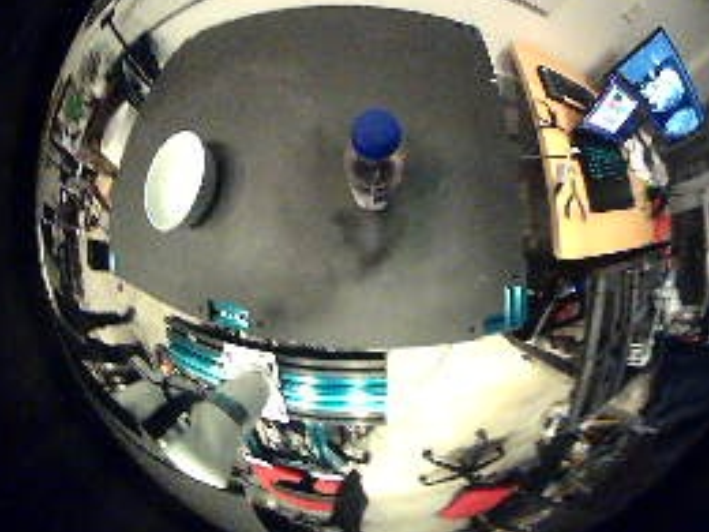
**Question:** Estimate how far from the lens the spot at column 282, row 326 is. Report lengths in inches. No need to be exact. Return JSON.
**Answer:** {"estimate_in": 14}

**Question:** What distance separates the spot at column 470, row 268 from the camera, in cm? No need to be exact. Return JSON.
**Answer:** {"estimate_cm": 33}

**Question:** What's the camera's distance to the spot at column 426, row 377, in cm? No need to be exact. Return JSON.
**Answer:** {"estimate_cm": 113}

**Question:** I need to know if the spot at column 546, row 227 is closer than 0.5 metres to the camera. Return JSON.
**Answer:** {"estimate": false}

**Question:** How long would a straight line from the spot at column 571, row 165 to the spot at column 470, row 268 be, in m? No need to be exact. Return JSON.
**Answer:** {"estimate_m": 0.42}

